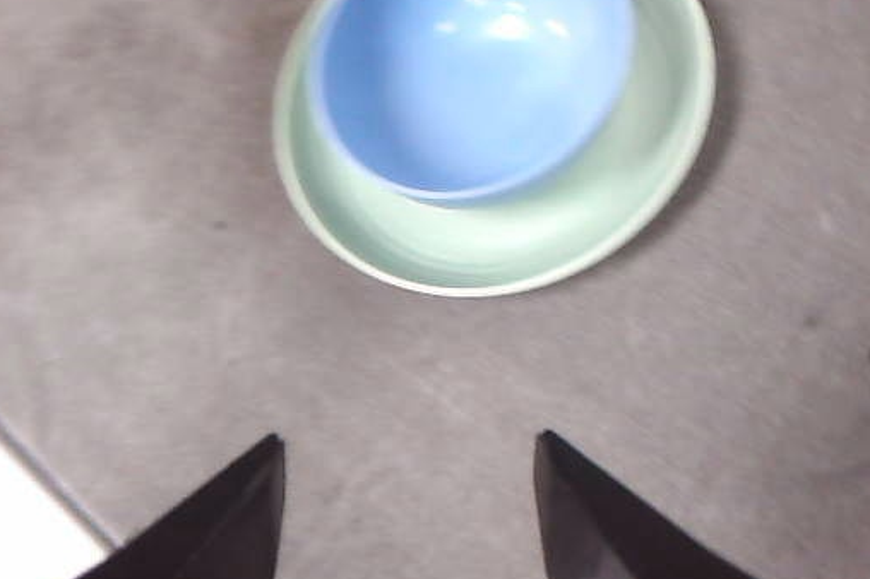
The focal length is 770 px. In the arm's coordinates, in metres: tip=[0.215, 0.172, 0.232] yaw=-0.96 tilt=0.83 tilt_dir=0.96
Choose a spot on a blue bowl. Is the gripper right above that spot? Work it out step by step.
Blue bowl: pixel (470, 53)
Going straight down, the gripper lands at: (590, 544)
Gap right in the picture ≈ -0.038 m
Gap up in the picture ≈ 0.229 m
Picture right, in the arm's axes = (cos(yaw), sin(yaw)) = (cos(-0.96), sin(-0.96)) = (0.574, -0.819)
Picture up, in the arm's axes = (-sin(yaw), cos(yaw)) = (0.819, 0.574)
Move = gap right × picture right + gap up × picture up = -0.038 × (0.574, -0.819) + 0.229 × (0.819, 0.574) = (0.166, 0.163) m
Target = tip + move = (0.215, 0.172) + (0.166, 0.163) = (0.381, 0.335) m
Distance to move = √(0.166² + 0.163²) = 0.233 m
Lined up (within 0.02 m)? 0.233 ≥ 0.02, so no
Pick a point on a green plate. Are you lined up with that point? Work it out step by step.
Green plate: pixel (523, 242)
Going straight down, the gripper lands at: (590, 544)
Gap right in the picture ≈ -0.018 m
Gap up in the picture ≈ 0.127 m
Picture right, in the arm's axes = (cos(yaw), sin(yaw)) = (cos(-0.96), sin(-0.96)) = (0.574, -0.819)
Picture up, in the arm's axes = (-sin(yaw), cos(yaw)) = (0.819, 0.574)
Move = gap right × picture right + gap up × picture up = -0.018 × (0.574, -0.819) + 0.127 × (0.819, 0.574) = (0.094, 0.088) m
Target = tip + move = (0.215, 0.172) + (0.094, 0.088) = (0.309, 0.260) m
Distance to move = √(0.094² + 0.088²) = 0.129 m
Lined up (within 0.02 m)? 0.129 ≥ 0.02, so no
